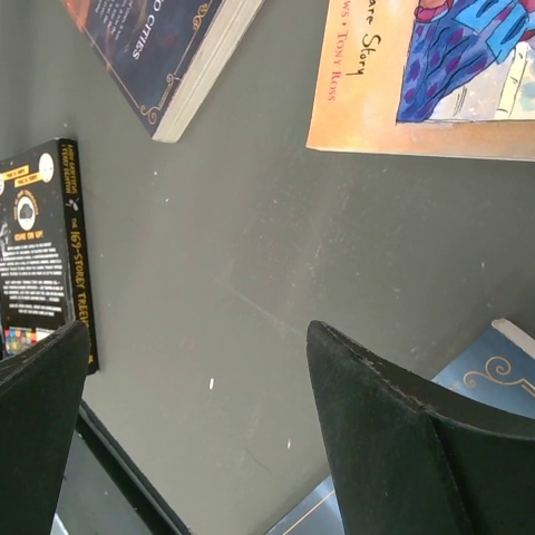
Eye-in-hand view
Counting pixel columns from the left edge, does the orange-brown book at pixel x=422, y=77 come after the middle column?
Options: yes | no
Answer: yes
To push the orange-brown book at pixel x=422, y=77 toward the dark book at pixel x=33, y=188, which side of the orange-brown book at pixel x=422, y=77 does my hand go on, right or left, from the camera's view?
Options: left | right
Answer: right
Would a small pan to the left move the dark book at pixel x=33, y=188 closer to the edge of the picture?
Options: no | yes
Answer: no
Does the orange-brown book at pixel x=422, y=77 fail to be nearer the camera than the dark book at pixel x=33, y=188?
Options: yes | no
Answer: no
Moving at the same steady speed straight from the camera, which could the gripper reach last, the dark book at pixel x=33, y=188 or the orange-brown book at pixel x=422, y=77?
Options: the orange-brown book | the dark book
Answer: the dark book
